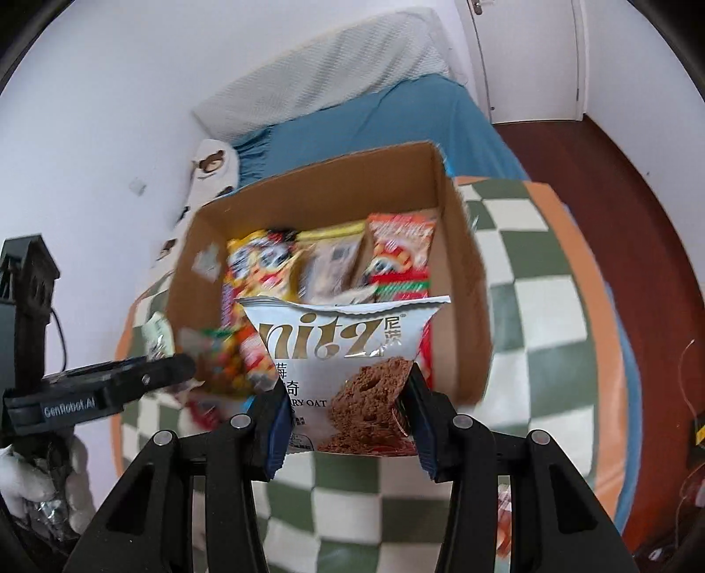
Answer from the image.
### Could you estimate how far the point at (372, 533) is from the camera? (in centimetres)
It's 20.8 cm away.

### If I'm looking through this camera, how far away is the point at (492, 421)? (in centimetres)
Around 21.7 cm.

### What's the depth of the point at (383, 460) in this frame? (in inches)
I'd say 9.3 in.

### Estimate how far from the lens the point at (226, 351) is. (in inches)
11.7 in or so.

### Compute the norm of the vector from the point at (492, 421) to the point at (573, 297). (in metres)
Looks like 0.162 m.

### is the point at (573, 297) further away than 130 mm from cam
yes

